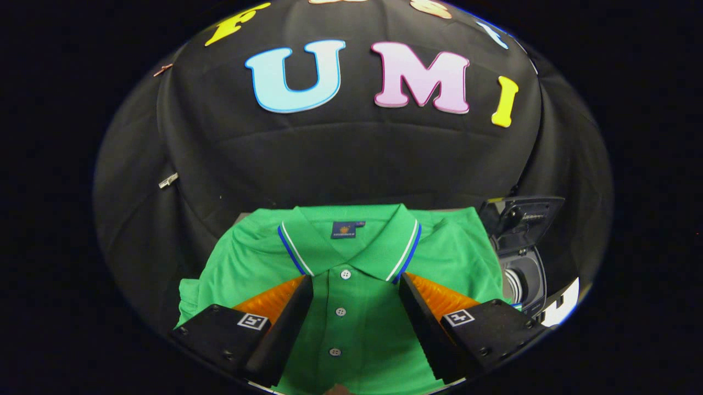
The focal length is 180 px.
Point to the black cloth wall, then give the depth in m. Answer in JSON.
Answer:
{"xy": [351, 159], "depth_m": 0.618}

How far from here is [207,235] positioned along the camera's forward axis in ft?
2.445

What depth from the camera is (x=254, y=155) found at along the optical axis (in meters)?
0.569

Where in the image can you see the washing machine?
(524, 275)

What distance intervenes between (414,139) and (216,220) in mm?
1042

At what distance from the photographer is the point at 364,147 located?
59.1cm

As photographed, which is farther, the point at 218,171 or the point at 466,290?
the point at 218,171

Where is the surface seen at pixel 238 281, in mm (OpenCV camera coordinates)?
(-130, 99, 153)

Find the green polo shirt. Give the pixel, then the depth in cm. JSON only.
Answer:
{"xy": [351, 328], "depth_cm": 11.3}

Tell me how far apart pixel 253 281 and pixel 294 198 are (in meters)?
0.588

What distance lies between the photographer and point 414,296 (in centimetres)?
10.1

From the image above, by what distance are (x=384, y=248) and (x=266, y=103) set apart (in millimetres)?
593

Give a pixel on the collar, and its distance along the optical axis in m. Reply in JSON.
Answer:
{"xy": [351, 236], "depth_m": 0.199}

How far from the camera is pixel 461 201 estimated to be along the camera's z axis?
2.552 feet

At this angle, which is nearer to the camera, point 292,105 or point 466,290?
point 466,290

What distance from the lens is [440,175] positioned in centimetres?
68.0

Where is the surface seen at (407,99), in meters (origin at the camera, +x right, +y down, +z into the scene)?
(0.174, -0.398, 0.478)

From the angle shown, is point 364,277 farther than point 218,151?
No

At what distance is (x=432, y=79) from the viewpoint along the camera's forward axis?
0.417 metres

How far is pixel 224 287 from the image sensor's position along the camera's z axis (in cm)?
14.4

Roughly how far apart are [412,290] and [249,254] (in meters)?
0.187
